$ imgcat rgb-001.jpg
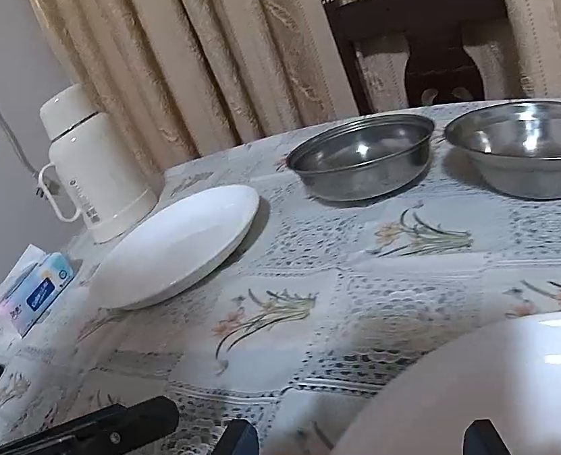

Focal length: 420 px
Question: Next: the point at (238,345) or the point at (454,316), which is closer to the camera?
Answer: the point at (454,316)

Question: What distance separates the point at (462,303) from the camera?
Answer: ~8.9 inches

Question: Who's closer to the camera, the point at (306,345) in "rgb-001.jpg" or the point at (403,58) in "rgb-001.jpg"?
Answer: the point at (306,345) in "rgb-001.jpg"

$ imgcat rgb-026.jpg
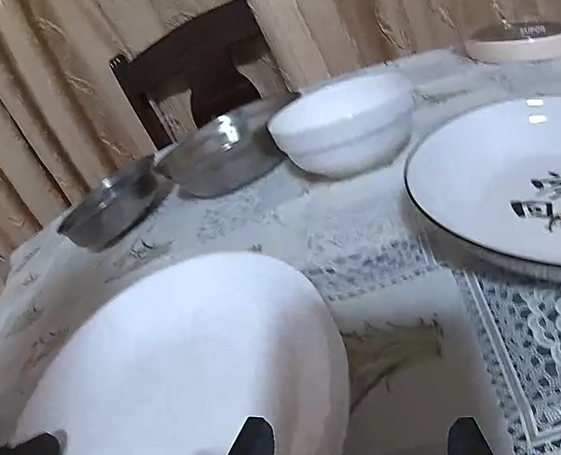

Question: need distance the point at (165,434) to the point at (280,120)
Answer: ~9.9 inches

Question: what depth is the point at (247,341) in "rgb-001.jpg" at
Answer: ~10.8 inches

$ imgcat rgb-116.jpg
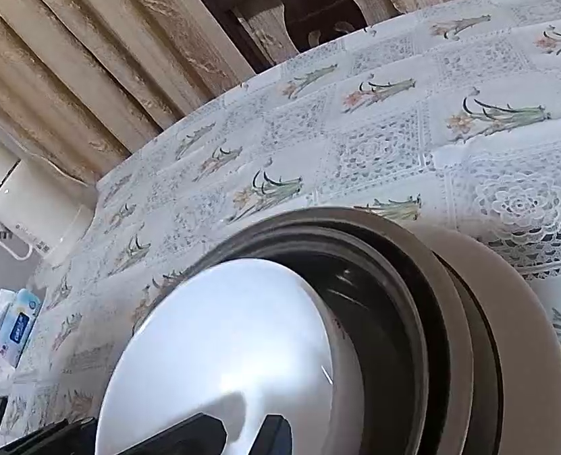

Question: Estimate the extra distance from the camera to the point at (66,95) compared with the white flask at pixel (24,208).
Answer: ~14.1 inches

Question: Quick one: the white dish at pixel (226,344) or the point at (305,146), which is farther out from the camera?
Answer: the point at (305,146)

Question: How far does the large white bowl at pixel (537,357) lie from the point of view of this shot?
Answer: ~4.6 inches

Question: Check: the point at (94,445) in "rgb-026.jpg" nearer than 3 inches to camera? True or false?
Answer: false

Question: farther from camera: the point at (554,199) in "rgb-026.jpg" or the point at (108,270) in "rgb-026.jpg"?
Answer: the point at (108,270) in "rgb-026.jpg"

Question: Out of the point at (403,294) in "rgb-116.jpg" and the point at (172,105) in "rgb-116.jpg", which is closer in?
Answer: the point at (403,294) in "rgb-116.jpg"

